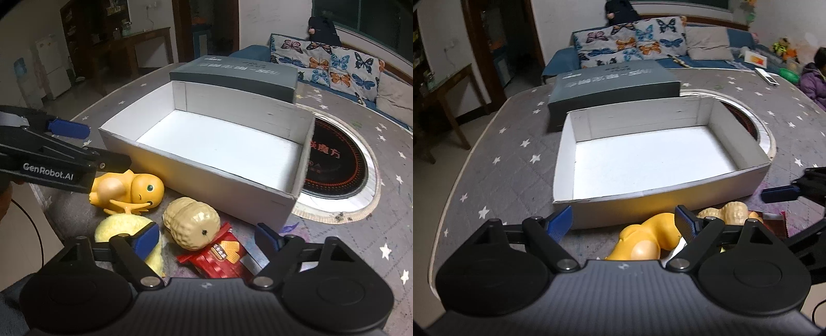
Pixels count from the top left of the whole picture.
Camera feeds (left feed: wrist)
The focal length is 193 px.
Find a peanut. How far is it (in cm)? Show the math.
Pixel: (192, 223)
Opposite edges: (171, 235), (212, 207)
Size in the image = sqrt((212 - 171)^2 + (235 - 207)^2) = 50 px
True size ≈ 4.3 cm
Depth = focal length * true size / size in the image = 193 * 4.3 / 50 = 16.6 cm
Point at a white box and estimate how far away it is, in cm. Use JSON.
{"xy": [248, 186], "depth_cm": 15.8}
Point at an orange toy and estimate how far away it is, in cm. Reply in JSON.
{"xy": [129, 191], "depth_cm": 20.2}
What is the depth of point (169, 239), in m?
0.195
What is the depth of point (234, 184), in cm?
16.5
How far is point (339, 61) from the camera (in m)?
1.162
